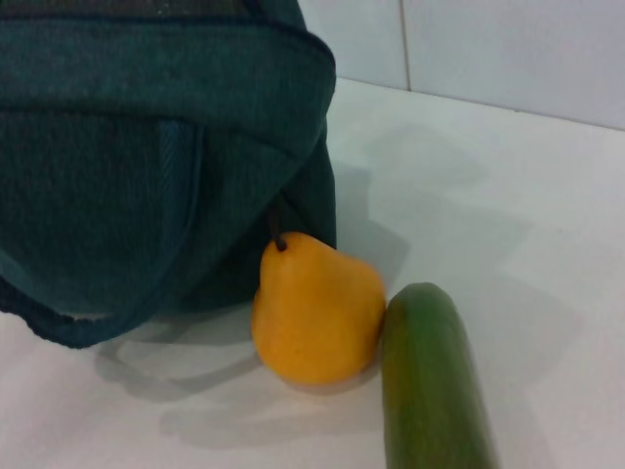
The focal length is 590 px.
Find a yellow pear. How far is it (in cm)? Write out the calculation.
Position in the image: (319, 303)
Edges: (301, 383), (331, 248)
Size in pixels = √((331 - 301)² + (383 - 248)²) = 138 px
True size ≈ 6.8 cm
Depth = focal length × true size / size in pixels = 590 × 6.8 / 138 = 29.1 cm
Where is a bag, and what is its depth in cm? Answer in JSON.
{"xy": [161, 121], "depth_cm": 22.5}
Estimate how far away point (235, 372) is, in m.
0.315
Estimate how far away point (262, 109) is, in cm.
23.3
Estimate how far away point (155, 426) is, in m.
0.296
